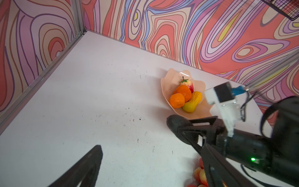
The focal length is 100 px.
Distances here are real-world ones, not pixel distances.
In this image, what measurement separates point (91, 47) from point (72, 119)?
33.4 centimetres

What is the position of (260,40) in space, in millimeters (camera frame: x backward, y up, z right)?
(-594, 273, 628)

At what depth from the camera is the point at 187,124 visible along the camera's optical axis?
0.278m

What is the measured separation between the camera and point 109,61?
480 mm

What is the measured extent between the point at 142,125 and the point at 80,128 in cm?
18.8

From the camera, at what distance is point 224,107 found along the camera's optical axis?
203 millimetres

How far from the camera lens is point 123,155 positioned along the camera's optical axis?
300 mm

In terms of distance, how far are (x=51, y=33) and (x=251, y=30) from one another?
0.942 metres

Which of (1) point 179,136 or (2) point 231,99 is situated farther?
(1) point 179,136

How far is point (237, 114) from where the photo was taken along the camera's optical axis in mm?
200

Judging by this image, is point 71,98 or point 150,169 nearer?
point 150,169

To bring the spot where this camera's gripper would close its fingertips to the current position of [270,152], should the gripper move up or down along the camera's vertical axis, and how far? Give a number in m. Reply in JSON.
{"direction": "down", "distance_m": 0.043}

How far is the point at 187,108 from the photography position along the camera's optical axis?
0.431 metres

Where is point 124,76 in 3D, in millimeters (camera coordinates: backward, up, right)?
(-461, 63, -113)

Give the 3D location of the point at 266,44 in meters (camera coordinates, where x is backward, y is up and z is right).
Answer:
(-0.605, 0.258, 0.673)

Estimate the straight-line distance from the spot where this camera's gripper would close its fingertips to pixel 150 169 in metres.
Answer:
0.262

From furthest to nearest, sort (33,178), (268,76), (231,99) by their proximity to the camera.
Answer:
(268,76)
(33,178)
(231,99)

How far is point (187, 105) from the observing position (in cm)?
43.0

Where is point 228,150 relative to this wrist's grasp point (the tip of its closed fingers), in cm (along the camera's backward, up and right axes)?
(-10.4, -5.2, 14.8)

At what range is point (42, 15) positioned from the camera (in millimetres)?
350

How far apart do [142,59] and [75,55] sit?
303mm

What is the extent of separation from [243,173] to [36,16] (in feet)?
2.864

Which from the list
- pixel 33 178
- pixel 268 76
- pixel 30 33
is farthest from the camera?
pixel 268 76

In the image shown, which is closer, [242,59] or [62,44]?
[62,44]

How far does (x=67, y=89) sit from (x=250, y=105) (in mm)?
972

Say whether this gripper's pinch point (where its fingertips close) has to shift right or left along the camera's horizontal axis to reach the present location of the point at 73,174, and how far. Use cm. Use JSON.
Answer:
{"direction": "left", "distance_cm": 4.5}

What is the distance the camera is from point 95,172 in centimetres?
8.4
